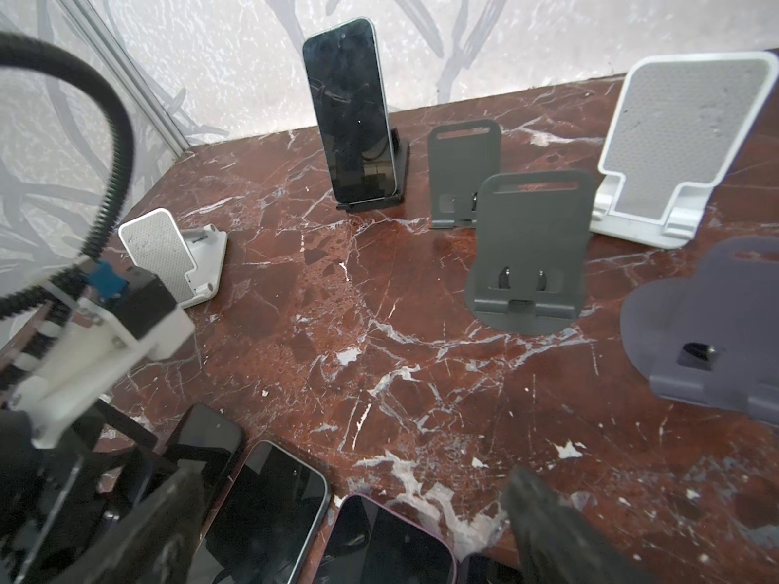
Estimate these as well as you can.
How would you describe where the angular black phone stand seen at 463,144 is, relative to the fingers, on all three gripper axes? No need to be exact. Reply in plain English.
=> The arm brings its fingertips to the angular black phone stand seen at 463,144 by translating the gripper 10cm to the right, 7cm up and 23cm forward.
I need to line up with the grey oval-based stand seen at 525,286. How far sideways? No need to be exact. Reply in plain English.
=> The lateral shift required before the jaws line up with the grey oval-based stand seen at 525,286 is 12cm to the right.
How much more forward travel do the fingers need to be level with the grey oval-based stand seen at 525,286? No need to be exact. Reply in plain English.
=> The grey oval-based stand seen at 525,286 lies ahead of the gripper tips, along the gripper axis, by 13cm.
